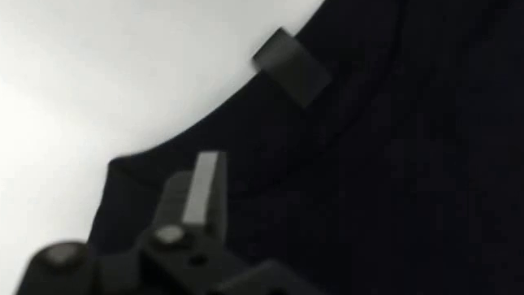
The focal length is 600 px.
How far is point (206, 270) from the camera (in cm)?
10.5
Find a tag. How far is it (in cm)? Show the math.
Pixel: (293, 71)
Endpoints: (264, 43), (319, 94)
Apparent size = √((319 − 264)² + (94 − 43)²) = 75 px
Real size ≈ 4.0 cm
Depth = focal length × real size / apparent size = 600 × 4.0 / 75 = 32.0 cm
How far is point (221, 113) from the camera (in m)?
0.30
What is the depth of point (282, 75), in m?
0.30
